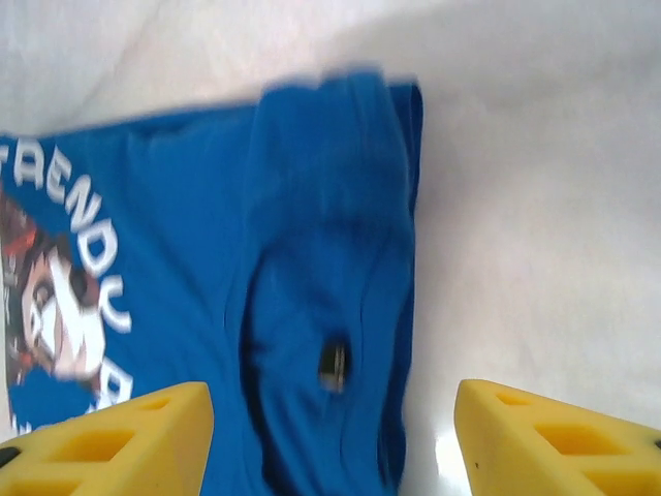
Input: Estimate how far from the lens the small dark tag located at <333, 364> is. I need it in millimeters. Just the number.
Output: 163
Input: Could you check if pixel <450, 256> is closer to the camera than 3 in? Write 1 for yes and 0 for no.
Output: 0
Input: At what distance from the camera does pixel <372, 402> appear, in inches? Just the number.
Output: 6.3
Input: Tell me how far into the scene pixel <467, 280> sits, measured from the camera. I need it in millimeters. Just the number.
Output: 165
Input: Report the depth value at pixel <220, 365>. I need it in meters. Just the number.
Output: 0.203
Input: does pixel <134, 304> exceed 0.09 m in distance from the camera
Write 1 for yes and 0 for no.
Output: 1
